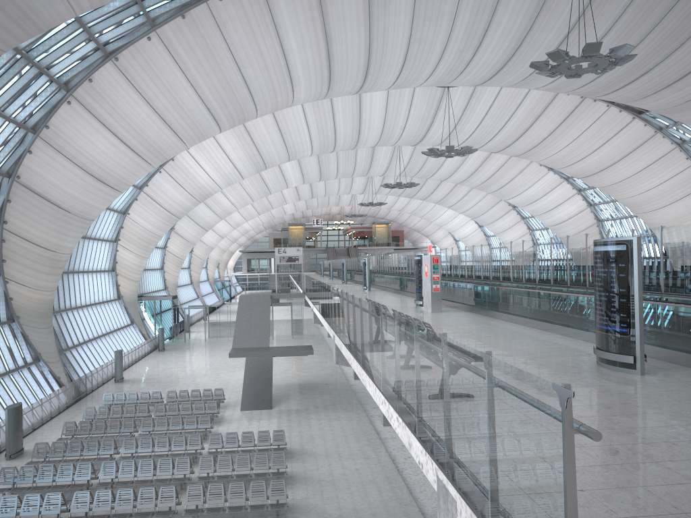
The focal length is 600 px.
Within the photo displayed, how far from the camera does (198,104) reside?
28302 millimetres

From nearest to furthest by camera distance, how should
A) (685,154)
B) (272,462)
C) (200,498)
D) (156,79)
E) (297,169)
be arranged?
1. (200,498)
2. (272,462)
3. (156,79)
4. (685,154)
5. (297,169)

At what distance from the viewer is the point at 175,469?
17.8m

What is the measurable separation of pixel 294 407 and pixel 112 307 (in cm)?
2278

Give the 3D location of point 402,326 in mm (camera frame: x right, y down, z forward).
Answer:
(573, 681, 6008)

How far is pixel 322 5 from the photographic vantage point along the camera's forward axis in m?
25.6

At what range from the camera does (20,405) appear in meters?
21.5

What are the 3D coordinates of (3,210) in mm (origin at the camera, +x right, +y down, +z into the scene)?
(-14966, -2113, 26203)

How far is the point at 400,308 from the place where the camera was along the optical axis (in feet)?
68.2

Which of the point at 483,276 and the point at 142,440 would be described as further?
the point at 483,276

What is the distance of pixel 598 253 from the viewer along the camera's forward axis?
28.8 ft

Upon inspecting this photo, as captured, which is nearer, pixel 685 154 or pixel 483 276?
pixel 483 276

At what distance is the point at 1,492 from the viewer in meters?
16.8

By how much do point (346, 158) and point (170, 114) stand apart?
37.4 meters

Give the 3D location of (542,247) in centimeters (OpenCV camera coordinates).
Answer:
(564, -32, 1716)

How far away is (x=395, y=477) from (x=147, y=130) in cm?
1939

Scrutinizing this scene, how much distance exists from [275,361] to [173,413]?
53.2ft

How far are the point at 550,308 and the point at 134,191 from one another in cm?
3601

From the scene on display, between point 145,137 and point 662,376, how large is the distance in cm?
2573

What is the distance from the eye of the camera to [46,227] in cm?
2836

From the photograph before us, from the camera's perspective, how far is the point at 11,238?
2721 centimetres

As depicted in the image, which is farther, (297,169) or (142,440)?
(297,169)

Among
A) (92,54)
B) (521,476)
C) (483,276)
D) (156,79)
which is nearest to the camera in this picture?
(521,476)
